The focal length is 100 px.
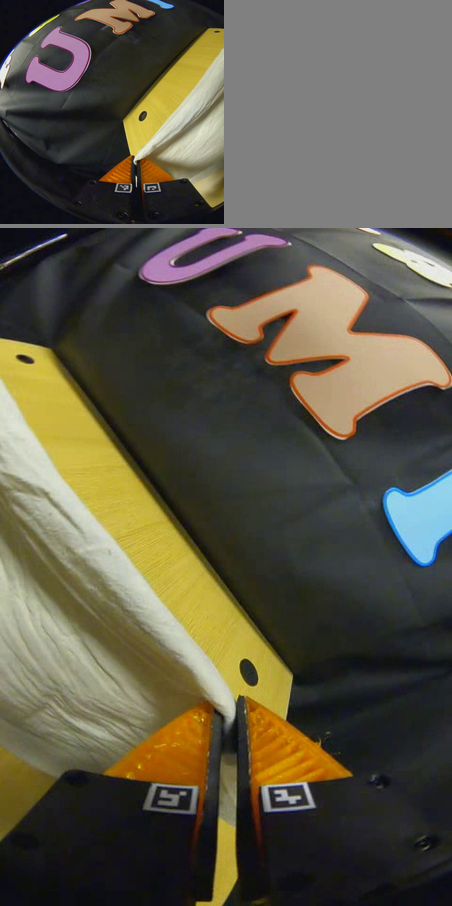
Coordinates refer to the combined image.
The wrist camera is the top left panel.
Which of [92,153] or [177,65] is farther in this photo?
[92,153]

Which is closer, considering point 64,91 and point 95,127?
point 64,91

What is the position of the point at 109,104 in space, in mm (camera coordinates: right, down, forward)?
(-13, -43, 501)

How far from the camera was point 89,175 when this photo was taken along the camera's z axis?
0.49 m

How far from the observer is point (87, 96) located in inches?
17.77

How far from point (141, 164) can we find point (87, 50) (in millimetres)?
445

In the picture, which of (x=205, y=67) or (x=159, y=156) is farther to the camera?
(x=205, y=67)

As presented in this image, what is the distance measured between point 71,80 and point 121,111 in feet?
1.05

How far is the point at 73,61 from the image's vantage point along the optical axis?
345mm

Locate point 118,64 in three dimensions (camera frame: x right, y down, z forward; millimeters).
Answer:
(16, -233, 390)

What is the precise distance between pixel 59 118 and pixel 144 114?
42.0 centimetres

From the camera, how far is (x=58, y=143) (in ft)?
1.58

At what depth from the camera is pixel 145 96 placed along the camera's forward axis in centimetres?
49.5

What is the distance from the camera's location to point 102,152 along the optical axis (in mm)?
571

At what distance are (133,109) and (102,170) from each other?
1.634ft

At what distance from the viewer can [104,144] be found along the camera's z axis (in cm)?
56.7

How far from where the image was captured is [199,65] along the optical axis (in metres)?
0.24
